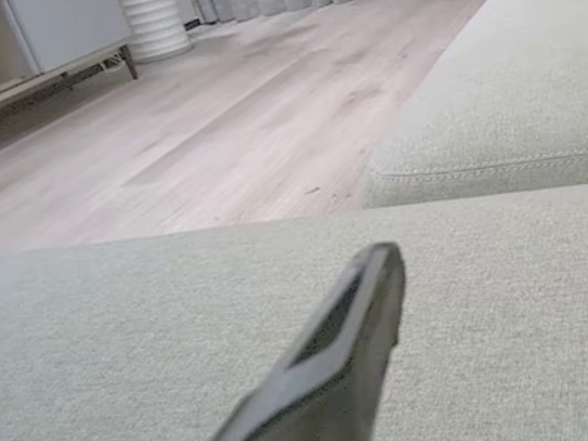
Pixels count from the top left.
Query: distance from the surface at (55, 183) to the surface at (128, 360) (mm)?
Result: 1856mm or so.
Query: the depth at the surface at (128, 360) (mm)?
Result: Around 386mm.
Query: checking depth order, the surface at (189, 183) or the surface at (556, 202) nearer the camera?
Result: It's the surface at (556, 202).
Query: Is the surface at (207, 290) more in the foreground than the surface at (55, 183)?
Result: yes
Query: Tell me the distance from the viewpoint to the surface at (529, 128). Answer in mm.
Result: The depth is 600mm.
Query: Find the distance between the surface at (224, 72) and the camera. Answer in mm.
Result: Maybe 2942mm.
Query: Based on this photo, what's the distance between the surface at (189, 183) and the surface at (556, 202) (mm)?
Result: I get 1500mm.
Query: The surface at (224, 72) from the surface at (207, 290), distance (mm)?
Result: Estimated: 2583mm.
